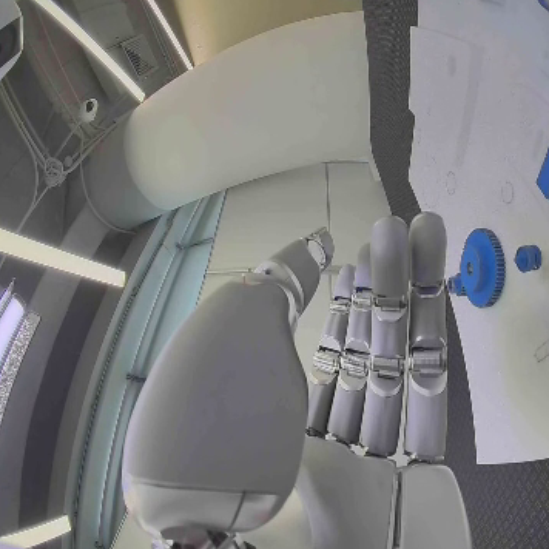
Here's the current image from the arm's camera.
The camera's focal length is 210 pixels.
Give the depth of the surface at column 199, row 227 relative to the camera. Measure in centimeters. 215.9 centimeters
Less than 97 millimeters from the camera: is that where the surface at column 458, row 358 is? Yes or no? No
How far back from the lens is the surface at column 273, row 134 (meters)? 1.183 meters
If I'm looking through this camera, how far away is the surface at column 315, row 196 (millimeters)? 1353 millimeters
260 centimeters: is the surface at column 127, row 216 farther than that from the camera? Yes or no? No
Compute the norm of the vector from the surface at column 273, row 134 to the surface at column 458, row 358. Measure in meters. 1.275 meters
